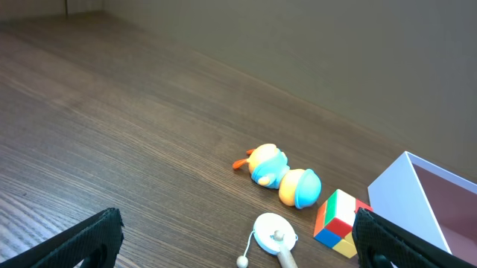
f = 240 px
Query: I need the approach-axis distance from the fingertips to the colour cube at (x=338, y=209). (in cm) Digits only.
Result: 14.5
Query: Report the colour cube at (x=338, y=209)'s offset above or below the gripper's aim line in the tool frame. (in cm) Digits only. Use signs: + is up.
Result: -13.2
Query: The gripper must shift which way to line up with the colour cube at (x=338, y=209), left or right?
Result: right
